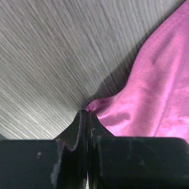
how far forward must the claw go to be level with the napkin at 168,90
Looks like 2.2 cm.

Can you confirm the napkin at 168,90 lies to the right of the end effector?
yes

